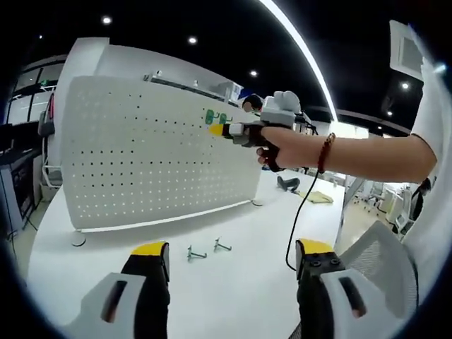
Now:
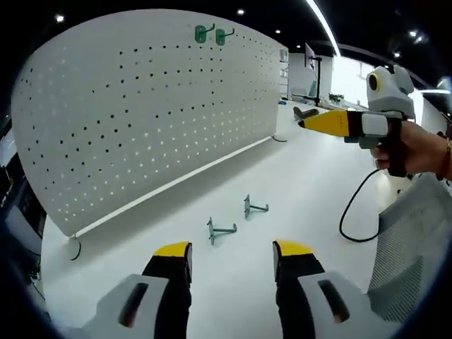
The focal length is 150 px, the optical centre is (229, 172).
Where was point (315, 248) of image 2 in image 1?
[260, 277]
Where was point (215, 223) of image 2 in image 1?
[193, 249]
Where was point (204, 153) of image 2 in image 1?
[194, 204]
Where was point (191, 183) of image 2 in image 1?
[180, 222]
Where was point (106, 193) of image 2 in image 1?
[119, 210]
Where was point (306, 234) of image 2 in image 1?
[255, 268]
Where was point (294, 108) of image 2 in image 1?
[278, 177]
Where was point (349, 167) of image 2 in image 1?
[312, 228]
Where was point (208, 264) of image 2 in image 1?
[183, 272]
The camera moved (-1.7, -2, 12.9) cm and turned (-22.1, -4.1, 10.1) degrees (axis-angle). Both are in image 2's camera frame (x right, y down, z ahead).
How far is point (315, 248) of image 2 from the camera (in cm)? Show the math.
In image 1: (260, 277)
Lens distortion: too large to triangulate
Depth by eye ~ 18.0 cm
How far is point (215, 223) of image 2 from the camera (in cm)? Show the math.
In image 1: (193, 249)
Lens distortion: too large to triangulate
Depth by eye ~ 23.3 cm
